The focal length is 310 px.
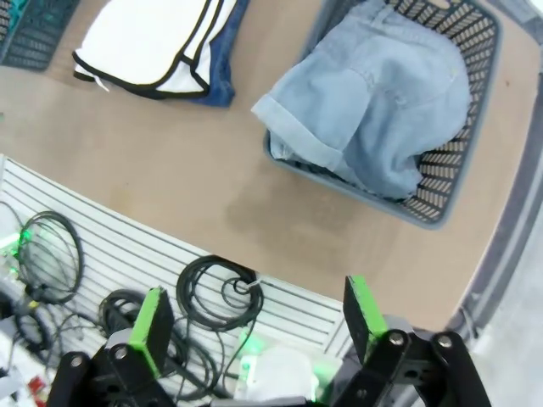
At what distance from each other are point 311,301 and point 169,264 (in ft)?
1.01

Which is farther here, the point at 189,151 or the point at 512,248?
the point at 512,248

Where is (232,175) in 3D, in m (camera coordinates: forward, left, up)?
(0.439, 0.057, 0.052)

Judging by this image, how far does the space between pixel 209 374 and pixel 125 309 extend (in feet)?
0.83

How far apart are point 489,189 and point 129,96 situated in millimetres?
601

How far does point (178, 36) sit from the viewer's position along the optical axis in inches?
14.18

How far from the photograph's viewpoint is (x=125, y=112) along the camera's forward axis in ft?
1.41

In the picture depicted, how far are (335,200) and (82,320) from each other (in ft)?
2.26

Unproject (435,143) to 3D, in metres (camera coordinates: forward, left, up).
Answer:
(0.319, -0.191, 0.080)

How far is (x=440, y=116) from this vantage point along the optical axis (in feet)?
0.97

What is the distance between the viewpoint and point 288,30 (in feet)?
1.30

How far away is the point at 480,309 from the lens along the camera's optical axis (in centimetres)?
136.6

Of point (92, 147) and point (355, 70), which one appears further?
point (92, 147)

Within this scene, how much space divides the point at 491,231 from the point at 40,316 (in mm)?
1097

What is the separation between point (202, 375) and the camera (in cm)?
66.2

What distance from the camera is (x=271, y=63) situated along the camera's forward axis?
16.02 inches

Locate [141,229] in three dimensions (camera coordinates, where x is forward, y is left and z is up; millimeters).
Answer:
(610, 274, -36)

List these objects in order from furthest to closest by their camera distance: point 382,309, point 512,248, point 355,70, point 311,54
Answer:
point 512,248
point 382,309
point 311,54
point 355,70

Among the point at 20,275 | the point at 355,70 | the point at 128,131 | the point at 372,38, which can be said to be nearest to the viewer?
the point at 355,70

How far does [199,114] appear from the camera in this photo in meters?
0.42

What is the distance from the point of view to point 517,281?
47.91 inches

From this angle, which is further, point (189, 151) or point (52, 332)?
point (52, 332)

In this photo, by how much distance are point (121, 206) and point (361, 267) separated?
38.8cm
